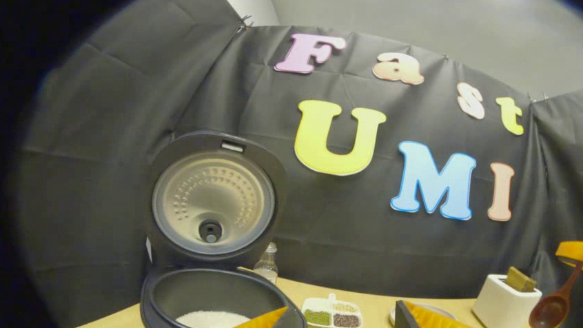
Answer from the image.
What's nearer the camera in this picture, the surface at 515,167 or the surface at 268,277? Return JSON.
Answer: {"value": "surface at 268,277"}
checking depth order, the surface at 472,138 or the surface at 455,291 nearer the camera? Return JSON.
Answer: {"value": "surface at 455,291"}
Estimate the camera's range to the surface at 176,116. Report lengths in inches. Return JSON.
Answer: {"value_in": 35.3}
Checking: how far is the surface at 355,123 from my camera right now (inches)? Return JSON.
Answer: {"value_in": 34.9}
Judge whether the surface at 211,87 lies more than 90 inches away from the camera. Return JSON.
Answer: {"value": false}
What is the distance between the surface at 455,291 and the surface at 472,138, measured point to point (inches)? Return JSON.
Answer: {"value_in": 33.2}
